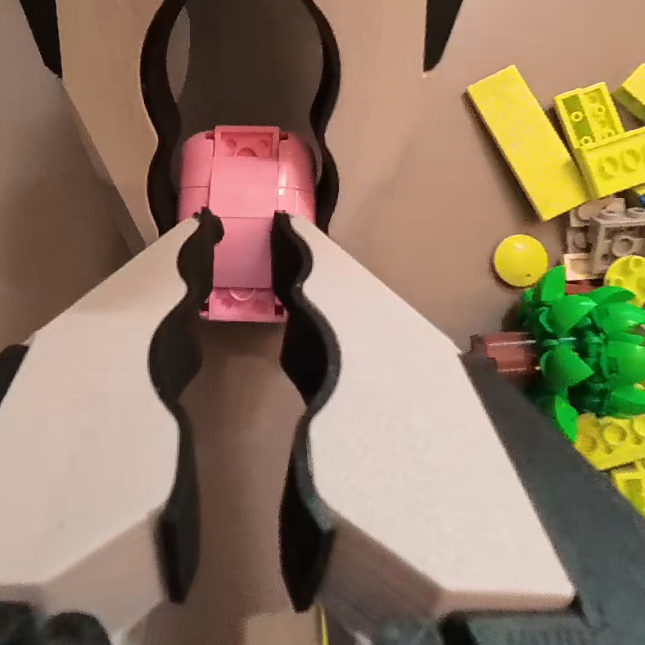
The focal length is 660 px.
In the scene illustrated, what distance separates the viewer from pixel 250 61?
209mm

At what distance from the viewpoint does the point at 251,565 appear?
0.208m

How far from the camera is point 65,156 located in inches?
8.04

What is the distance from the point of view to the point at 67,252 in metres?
0.204

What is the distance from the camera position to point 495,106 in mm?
210

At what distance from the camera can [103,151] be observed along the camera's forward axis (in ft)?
0.489

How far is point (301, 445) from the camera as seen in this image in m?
0.081

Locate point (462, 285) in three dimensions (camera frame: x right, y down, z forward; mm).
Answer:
(42, -13, 214)

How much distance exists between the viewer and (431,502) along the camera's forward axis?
0.076 m

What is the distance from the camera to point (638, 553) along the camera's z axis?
2.90 inches
